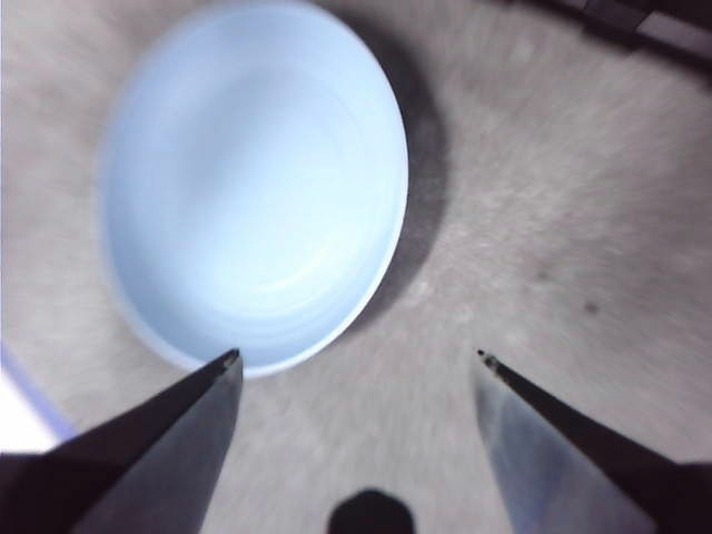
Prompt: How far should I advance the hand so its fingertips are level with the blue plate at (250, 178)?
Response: About 6.9 in, forward only.

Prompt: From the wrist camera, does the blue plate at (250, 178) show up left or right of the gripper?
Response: I'm going with left.

